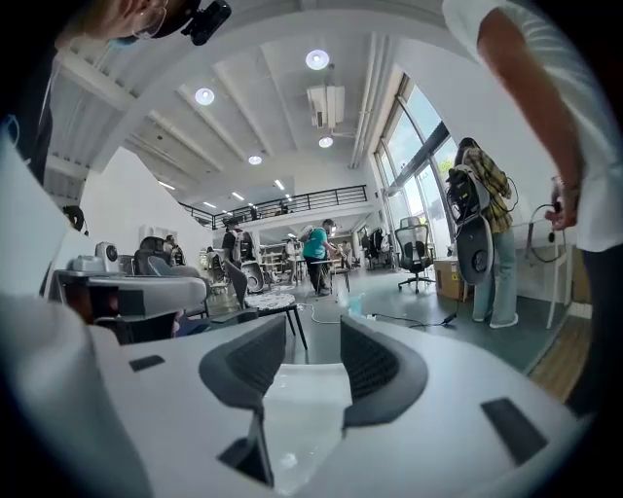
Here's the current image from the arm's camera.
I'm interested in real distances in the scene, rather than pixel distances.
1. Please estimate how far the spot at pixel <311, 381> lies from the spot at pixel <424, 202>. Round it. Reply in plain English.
The direct distance between the spot at pixel <311, 381> and the spot at pixel <424, 202> works out to 3.9 m.
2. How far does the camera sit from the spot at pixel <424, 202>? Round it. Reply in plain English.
Judging by eye, the spot at pixel <424, 202> is 2.8 m from the camera.
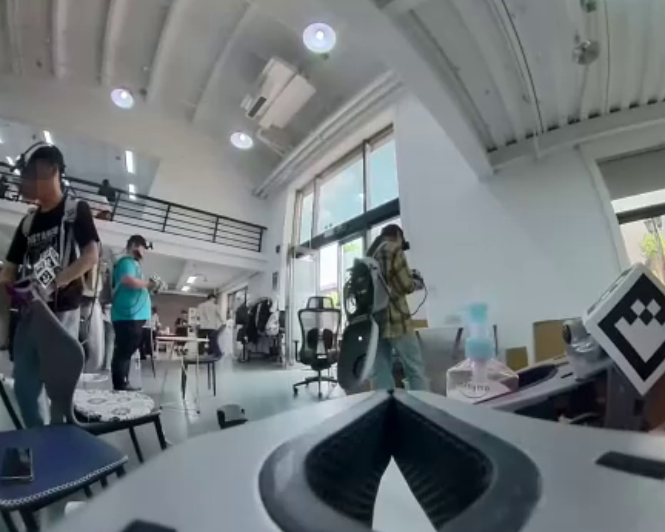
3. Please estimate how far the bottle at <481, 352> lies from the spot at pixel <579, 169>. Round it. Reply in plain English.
The direct distance between the bottle at <481, 352> and the spot at pixel <579, 169> works out to 2.7 m.
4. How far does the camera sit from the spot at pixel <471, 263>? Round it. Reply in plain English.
Judging by eye, the spot at pixel <471, 263> is 2.2 m from the camera.
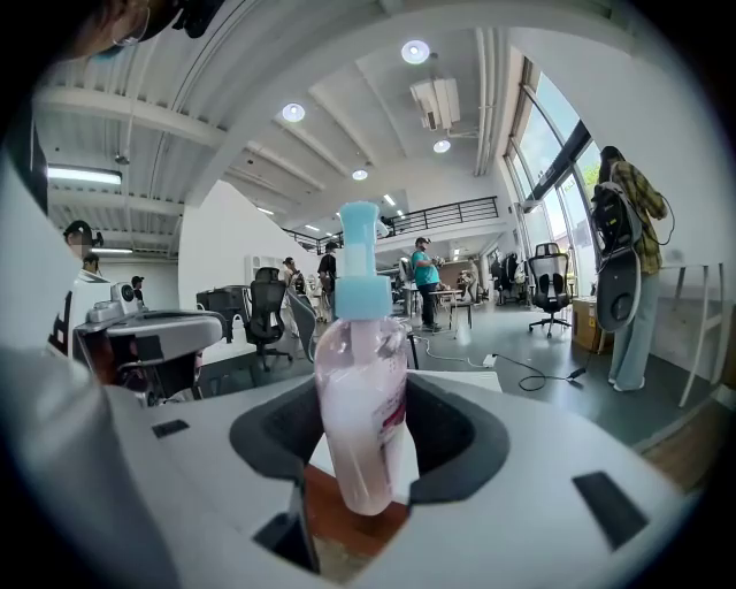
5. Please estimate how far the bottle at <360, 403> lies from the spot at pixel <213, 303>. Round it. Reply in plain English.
The direct distance between the bottle at <360, 403> and the spot at pixel <213, 303> works out to 3.0 m.
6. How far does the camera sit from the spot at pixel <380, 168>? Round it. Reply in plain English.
Judging by eye, the spot at pixel <380, 168> is 6.1 m from the camera.
